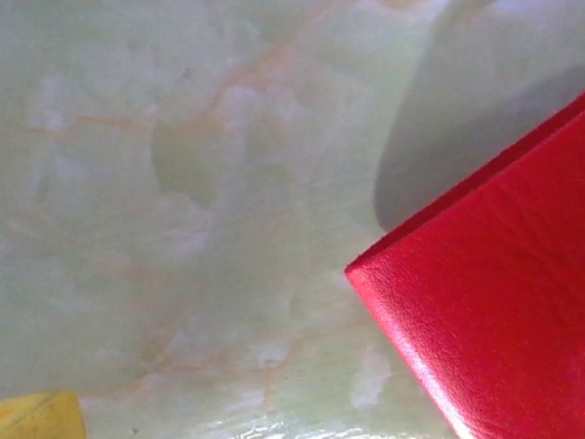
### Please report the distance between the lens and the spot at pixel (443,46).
approx. 11.3cm

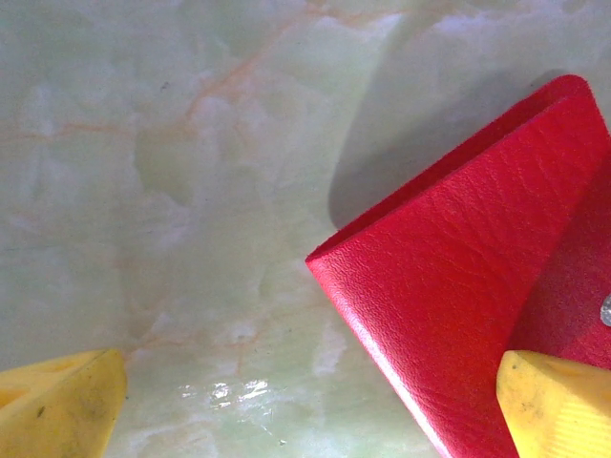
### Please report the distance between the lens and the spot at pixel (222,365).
approx. 10.0cm

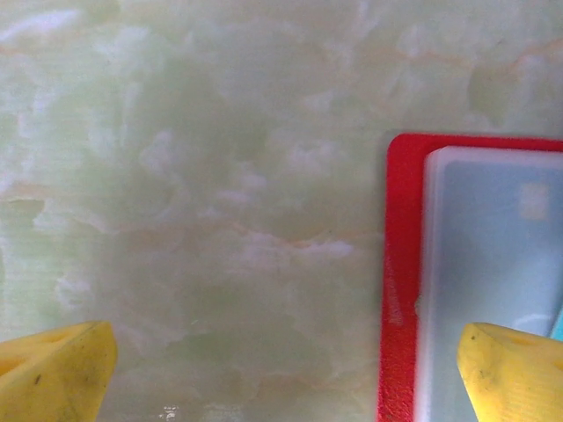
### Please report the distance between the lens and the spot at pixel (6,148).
approx. 11.6cm

